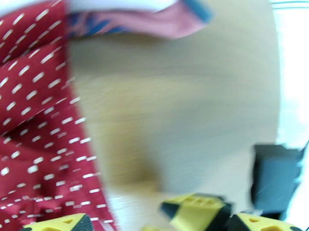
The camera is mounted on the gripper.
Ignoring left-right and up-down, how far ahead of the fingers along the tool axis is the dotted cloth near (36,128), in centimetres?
Looks like 4.8 cm.
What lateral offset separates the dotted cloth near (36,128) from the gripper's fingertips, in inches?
It comes to 4.0 in to the left.
